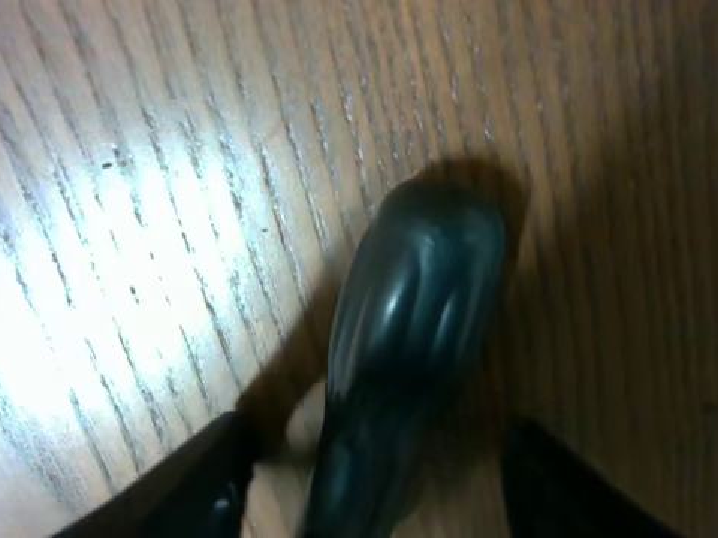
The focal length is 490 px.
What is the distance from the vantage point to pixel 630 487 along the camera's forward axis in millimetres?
99

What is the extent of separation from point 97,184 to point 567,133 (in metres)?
0.081

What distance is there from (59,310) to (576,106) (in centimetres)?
9.9

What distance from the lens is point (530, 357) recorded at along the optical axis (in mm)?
91

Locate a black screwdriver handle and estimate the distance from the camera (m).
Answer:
(413, 314), 0.074 m

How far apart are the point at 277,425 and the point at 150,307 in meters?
0.034

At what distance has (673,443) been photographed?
0.095 meters

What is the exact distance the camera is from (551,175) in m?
0.081

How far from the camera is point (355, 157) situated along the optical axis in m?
0.082

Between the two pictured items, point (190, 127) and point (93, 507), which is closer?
point (190, 127)

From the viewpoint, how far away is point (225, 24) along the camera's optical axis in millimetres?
77

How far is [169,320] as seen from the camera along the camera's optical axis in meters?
0.093

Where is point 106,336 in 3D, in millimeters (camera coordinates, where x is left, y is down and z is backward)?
(48, 13, -94)

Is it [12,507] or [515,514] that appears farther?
[12,507]

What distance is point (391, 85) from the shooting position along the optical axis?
0.079m

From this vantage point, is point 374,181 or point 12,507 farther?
point 12,507

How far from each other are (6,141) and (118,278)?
0.096 feet

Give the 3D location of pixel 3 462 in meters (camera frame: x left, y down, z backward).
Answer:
(0.075, 0.041, -0.104)
